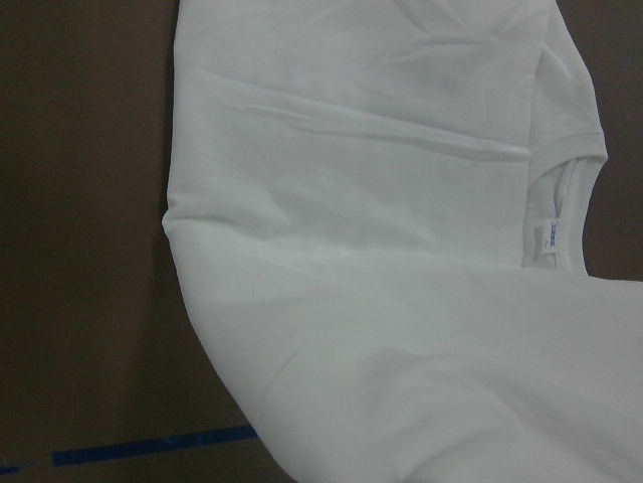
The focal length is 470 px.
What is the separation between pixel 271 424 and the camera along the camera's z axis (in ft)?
0.664

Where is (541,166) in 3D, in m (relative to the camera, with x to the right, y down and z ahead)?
(0.193, -0.068, 0.412)

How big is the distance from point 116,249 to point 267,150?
0.420ft

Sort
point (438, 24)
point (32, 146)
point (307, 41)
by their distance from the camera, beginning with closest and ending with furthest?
point (32, 146) → point (307, 41) → point (438, 24)

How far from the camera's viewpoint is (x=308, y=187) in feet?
1.159

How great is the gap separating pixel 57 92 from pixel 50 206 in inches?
3.04

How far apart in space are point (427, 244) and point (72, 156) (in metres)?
0.271

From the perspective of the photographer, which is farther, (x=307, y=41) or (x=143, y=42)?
(x=307, y=41)

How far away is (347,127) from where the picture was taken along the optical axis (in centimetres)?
36.1

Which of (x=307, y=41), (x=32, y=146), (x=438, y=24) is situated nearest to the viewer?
(x=32, y=146)

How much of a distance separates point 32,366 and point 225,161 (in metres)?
0.191

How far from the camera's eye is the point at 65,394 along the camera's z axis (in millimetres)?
321

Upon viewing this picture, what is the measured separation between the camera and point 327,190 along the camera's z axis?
357 millimetres

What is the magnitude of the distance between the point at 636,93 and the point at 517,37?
0.455 ft

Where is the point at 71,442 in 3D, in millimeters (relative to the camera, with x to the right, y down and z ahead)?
(-173, 137, 323)

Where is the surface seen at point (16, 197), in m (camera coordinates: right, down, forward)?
(-0.203, -0.031, 0.309)

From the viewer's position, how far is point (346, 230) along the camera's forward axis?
363mm

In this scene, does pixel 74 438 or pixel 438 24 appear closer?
pixel 74 438

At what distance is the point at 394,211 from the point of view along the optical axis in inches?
14.76

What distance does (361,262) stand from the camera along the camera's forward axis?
0.356 metres

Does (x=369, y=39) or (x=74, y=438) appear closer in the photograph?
(x=74, y=438)

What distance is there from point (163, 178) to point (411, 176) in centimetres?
19.1

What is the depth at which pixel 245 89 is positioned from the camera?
34.1cm
